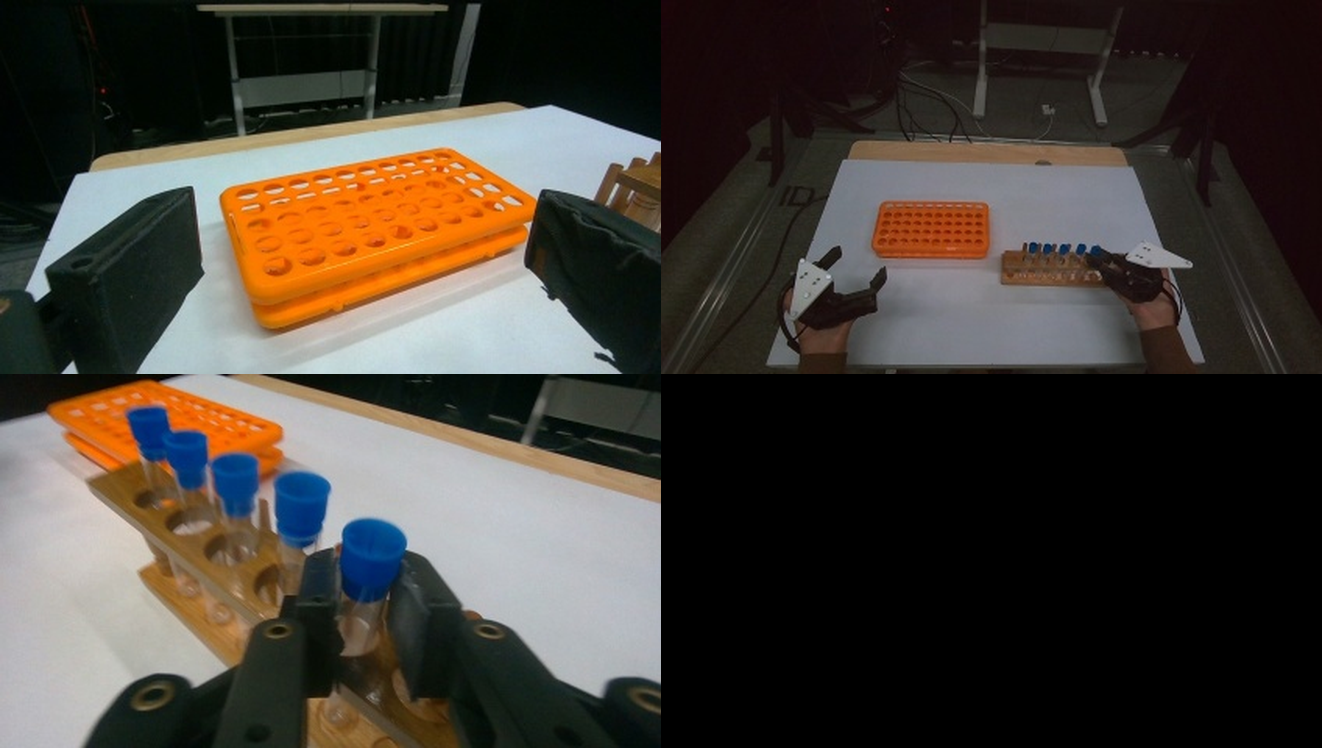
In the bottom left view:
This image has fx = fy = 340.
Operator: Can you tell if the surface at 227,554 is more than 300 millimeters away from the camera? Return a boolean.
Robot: false
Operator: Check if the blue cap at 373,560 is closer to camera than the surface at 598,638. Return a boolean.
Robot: true
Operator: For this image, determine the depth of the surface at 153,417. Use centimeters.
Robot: about 13.9 centimeters
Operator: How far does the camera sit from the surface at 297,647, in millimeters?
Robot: about 65 millimeters
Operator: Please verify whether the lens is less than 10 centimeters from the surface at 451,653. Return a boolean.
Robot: true
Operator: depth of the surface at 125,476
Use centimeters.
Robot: about 18.1 centimeters
